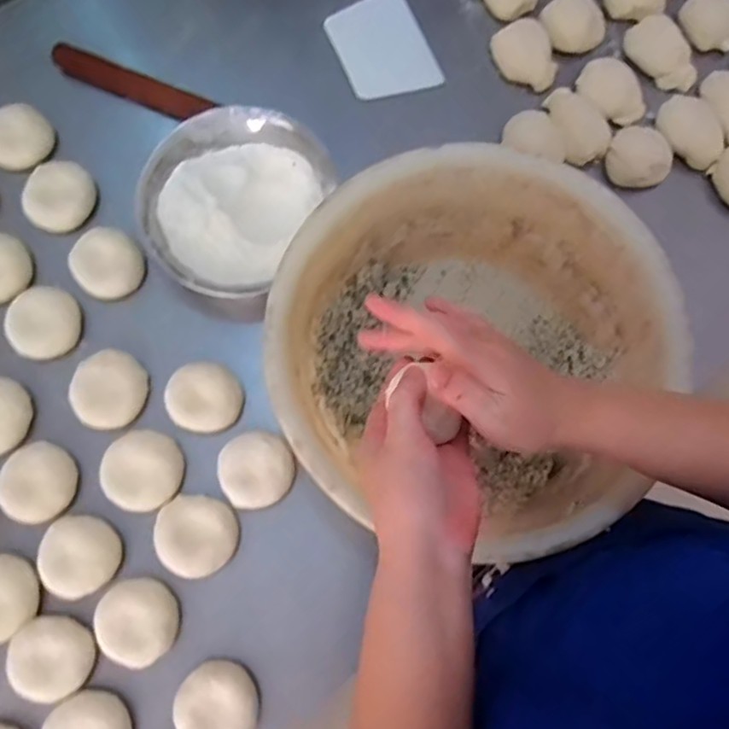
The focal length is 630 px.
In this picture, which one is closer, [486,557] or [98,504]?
[486,557]

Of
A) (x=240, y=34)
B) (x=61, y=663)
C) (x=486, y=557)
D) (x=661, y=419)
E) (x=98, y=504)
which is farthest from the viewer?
(x=240, y=34)

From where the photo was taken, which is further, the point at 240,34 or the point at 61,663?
the point at 240,34

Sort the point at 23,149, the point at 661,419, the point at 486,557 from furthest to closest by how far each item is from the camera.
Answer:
1. the point at 23,149
2. the point at 486,557
3. the point at 661,419

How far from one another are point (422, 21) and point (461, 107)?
0.355 feet

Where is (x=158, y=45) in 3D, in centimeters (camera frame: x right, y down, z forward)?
(-24.8, -38.3, 75.8)

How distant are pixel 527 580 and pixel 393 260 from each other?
1.059 ft

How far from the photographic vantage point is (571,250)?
58.3 cm

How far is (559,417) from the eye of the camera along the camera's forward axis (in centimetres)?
39.5

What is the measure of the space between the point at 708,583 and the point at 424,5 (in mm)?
657

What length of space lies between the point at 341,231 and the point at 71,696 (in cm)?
45.6

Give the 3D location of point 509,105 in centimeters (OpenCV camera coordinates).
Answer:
(15.9, -28.4, 69.2)

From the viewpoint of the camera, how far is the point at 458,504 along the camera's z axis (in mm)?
376

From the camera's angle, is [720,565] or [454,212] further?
[454,212]

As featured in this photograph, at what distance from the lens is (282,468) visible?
1.877 ft

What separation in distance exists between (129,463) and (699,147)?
0.647 meters

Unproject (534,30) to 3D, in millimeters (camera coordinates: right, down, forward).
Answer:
(183, -360, 678)

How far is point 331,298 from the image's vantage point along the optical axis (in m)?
0.595

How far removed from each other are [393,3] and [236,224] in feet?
1.058

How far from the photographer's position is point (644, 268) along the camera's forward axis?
0.532m

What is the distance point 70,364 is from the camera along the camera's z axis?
61.5cm

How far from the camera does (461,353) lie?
1.325 ft

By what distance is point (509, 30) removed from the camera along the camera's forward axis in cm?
68.2
